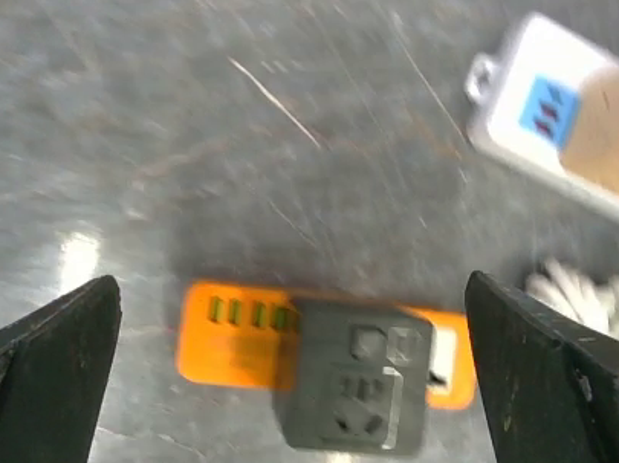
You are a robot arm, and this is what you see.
- Copying the photo's arrangement of the plug and the orange strip onto a shelf, which side would the plug occupy, right or left?
- Right.
- Facing the camera, which way do I nudge the plug so it gets nearer the orange strip, my right or left?
- Right.
